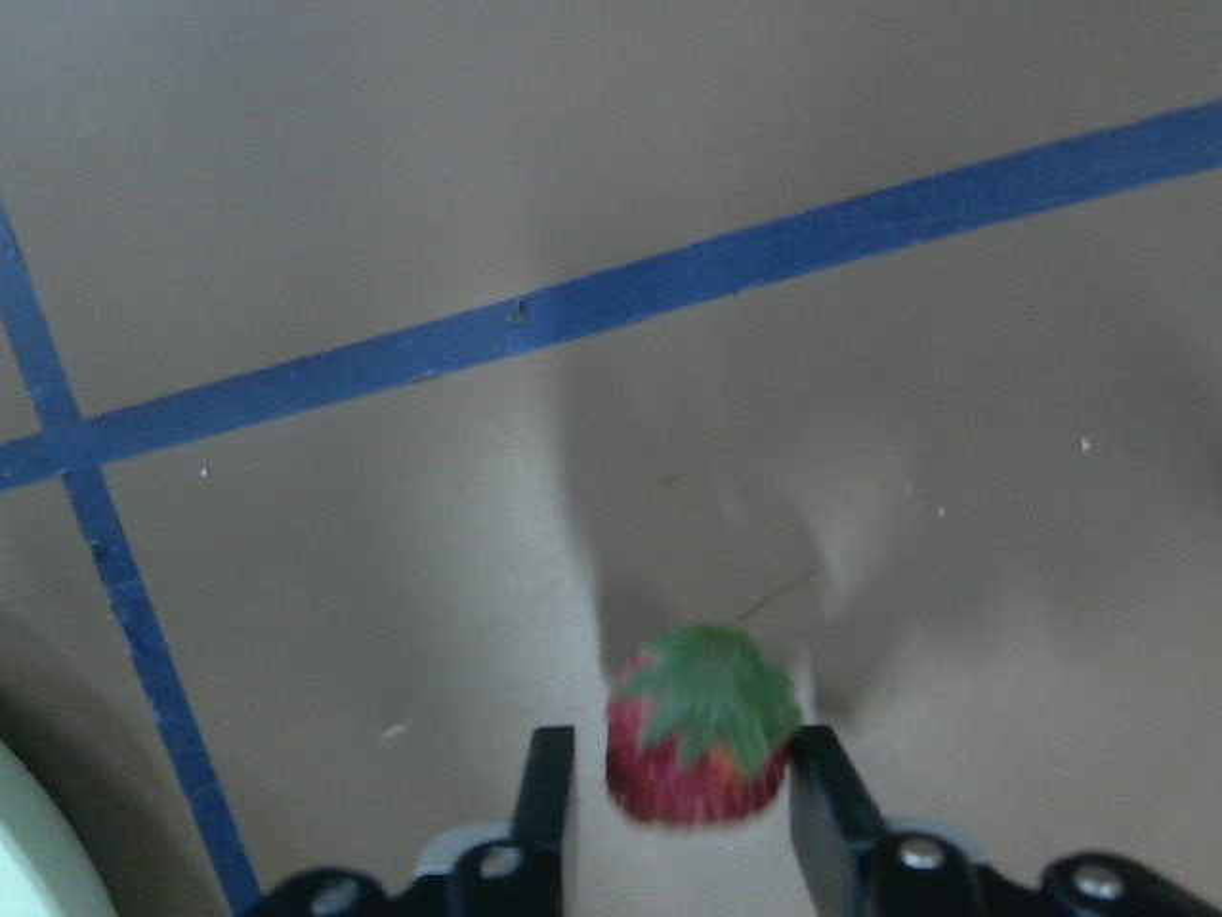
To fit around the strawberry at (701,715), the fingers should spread 0.030 m.
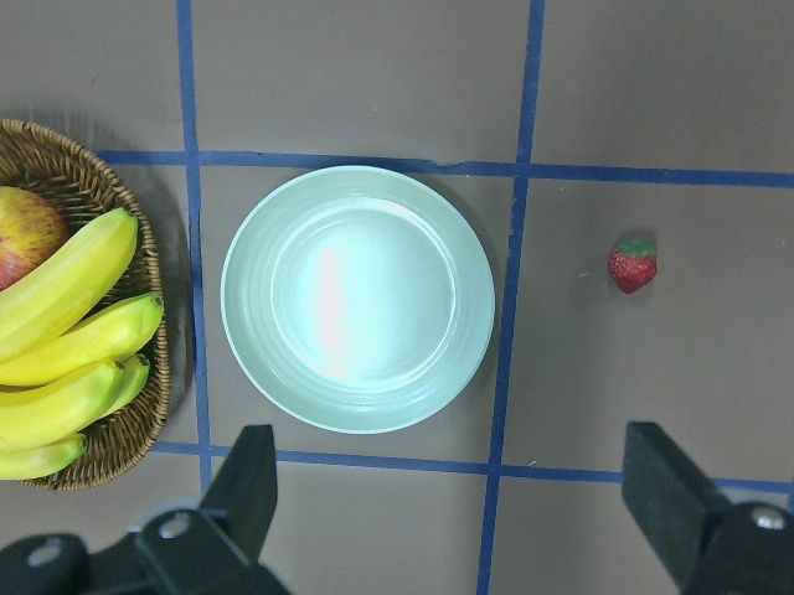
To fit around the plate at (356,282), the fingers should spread 0.196 m.
